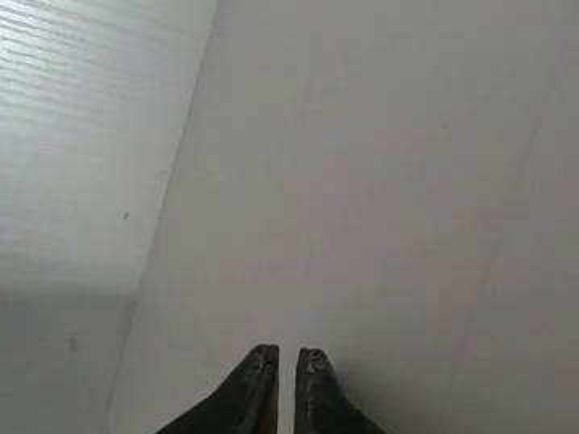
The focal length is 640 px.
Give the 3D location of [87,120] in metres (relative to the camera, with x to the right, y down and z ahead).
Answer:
(-0.069, -0.033, 0.225)

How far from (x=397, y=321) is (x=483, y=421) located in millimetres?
28

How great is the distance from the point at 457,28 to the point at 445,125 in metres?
0.018

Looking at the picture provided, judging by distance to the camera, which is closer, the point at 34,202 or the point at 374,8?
the point at 374,8

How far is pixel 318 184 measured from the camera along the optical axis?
0.159 m

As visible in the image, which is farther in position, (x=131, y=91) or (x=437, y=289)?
(x=131, y=91)

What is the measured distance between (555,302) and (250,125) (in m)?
0.120

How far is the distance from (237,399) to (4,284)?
0.475 ft

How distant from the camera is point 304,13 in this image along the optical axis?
0.178 meters

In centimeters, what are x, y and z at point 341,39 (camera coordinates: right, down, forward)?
(1.3, -4.3, 16.0)

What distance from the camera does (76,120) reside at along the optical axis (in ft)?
0.731

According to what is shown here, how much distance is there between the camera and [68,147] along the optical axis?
0.731 feet

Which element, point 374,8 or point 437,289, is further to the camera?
point 374,8

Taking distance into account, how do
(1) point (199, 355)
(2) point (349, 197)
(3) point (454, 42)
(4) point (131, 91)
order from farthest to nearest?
(4) point (131, 91)
(1) point (199, 355)
(2) point (349, 197)
(3) point (454, 42)

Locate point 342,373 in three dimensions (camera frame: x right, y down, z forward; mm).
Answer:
(12, 35, 140)

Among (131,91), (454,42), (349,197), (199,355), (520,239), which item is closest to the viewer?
(520,239)

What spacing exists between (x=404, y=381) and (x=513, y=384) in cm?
2.7

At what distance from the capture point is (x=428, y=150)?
0.127 meters

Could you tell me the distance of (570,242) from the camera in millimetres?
96

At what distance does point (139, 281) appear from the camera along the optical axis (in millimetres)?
245

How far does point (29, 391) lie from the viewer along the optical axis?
0.753 feet

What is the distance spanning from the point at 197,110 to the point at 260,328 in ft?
0.307

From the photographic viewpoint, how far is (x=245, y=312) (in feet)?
0.593
